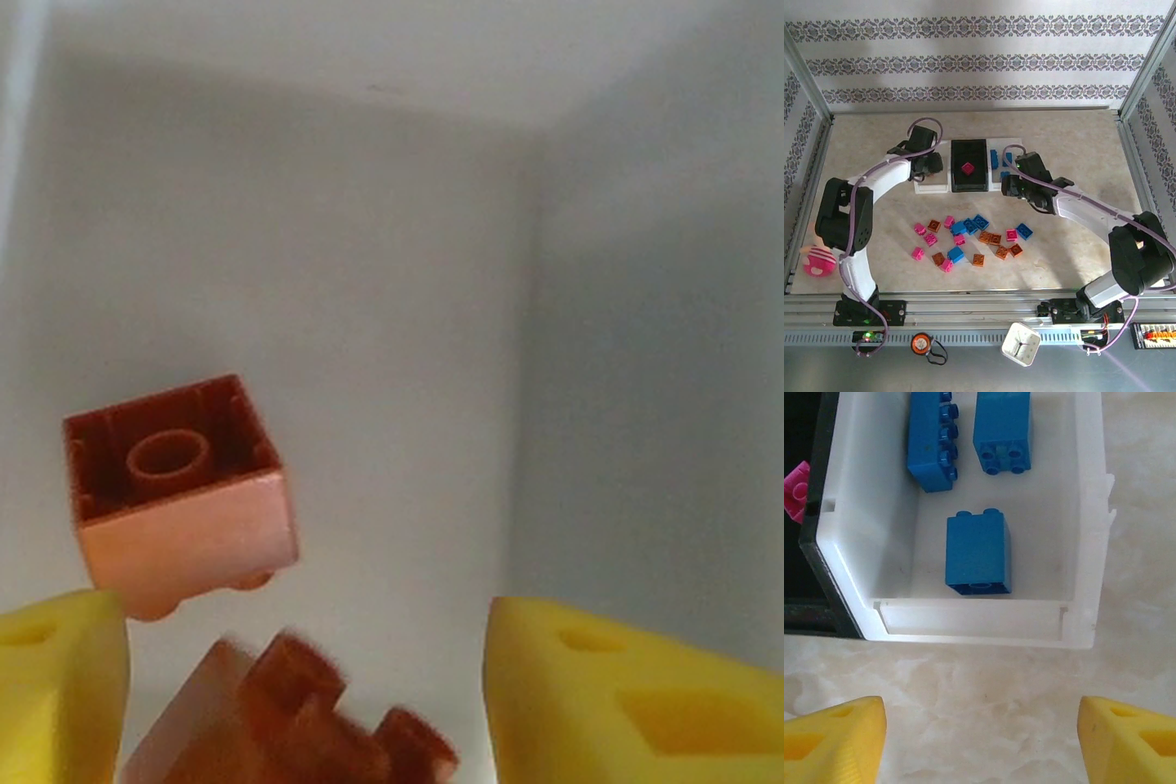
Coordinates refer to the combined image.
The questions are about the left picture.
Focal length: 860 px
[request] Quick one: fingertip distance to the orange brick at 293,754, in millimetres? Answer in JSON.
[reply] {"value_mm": 17}
